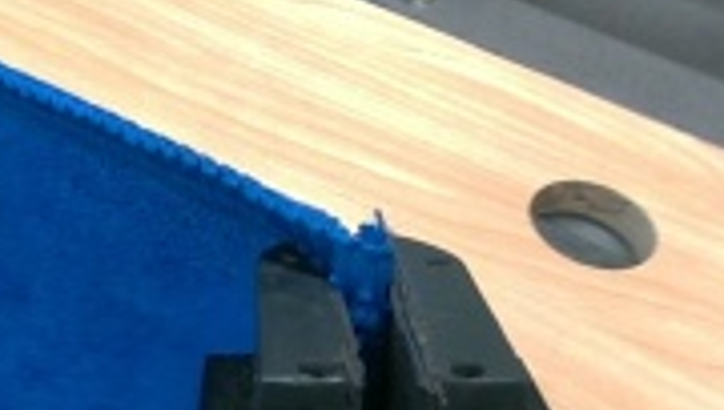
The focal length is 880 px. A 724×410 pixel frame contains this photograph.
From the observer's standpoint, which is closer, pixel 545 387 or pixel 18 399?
pixel 18 399

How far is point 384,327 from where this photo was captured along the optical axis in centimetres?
9.6

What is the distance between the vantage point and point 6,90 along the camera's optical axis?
0.420 feet

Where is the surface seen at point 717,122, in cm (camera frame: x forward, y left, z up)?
(147.3, -56.7, 13.0)

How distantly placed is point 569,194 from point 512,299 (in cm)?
6.7

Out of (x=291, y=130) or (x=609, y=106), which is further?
(x=609, y=106)

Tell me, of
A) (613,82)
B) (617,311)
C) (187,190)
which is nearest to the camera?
(187,190)

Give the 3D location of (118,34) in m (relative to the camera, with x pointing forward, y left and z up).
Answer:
(0.403, 0.114, 0.079)

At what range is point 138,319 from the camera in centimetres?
14.0

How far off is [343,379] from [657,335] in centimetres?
26.2

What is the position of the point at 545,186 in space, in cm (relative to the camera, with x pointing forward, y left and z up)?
(36.6, -7.3, 0.7)

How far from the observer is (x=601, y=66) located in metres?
1.55

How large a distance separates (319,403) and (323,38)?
36.1cm

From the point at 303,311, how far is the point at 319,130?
0.28 metres

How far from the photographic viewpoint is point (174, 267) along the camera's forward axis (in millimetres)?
128

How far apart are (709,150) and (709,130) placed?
1127 mm

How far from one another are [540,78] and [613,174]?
0.07 metres

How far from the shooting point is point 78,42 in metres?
0.39

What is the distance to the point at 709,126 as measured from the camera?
1.46 m

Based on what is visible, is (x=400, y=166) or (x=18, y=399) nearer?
(x=18, y=399)

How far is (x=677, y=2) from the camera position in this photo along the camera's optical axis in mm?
1749

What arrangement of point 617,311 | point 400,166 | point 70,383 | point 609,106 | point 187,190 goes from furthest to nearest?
point 609,106
point 400,166
point 617,311
point 70,383
point 187,190

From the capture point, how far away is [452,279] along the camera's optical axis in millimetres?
97
